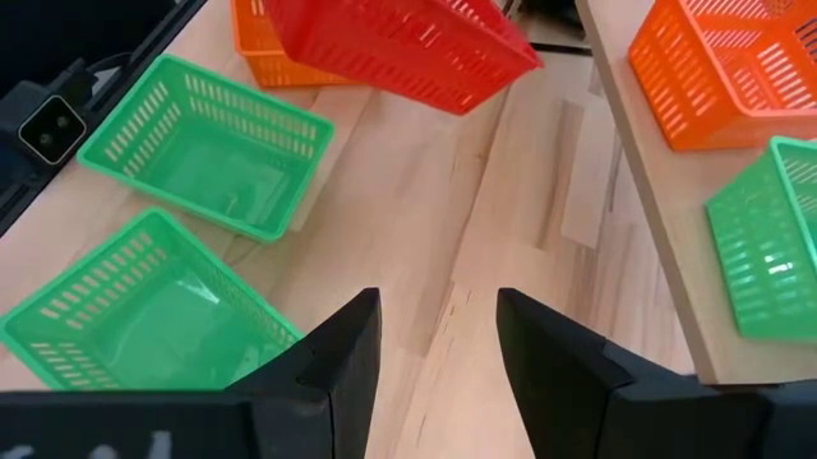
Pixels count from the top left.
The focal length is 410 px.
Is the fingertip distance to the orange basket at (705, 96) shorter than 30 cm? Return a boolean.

true

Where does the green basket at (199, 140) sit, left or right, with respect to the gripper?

left

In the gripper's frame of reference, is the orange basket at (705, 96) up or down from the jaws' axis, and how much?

1.8 in up

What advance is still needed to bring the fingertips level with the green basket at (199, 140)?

10.9 in

